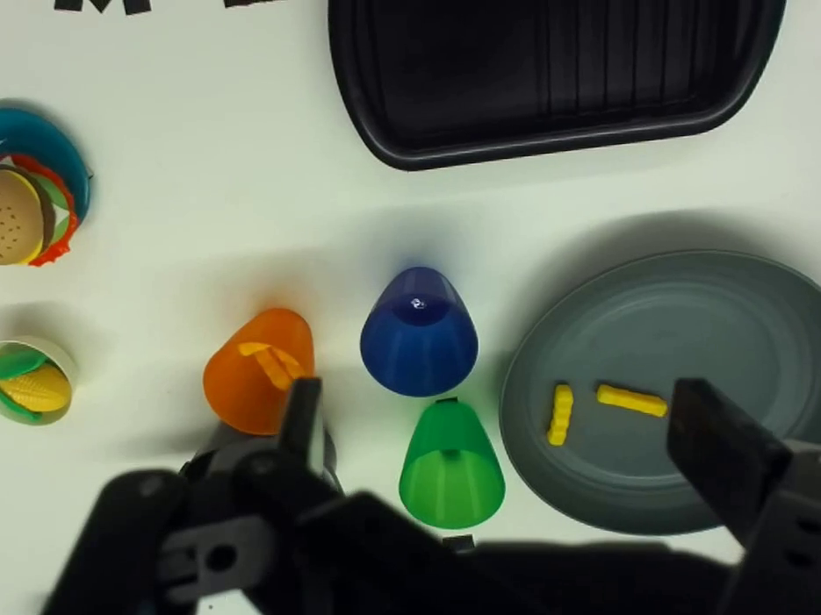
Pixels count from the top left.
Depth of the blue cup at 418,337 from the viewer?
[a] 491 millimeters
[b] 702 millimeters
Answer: [a] 491 millimeters
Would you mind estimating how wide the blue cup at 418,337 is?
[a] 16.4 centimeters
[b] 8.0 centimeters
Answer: [b] 8.0 centimeters
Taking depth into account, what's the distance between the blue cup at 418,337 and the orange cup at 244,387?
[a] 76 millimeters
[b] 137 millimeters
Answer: [b] 137 millimeters
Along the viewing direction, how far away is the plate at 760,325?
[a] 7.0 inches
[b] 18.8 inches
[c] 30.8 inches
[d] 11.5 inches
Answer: [b] 18.8 inches
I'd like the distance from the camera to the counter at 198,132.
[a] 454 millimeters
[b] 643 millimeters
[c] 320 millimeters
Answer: [a] 454 millimeters
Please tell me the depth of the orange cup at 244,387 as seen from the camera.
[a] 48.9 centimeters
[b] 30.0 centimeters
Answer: [a] 48.9 centimeters
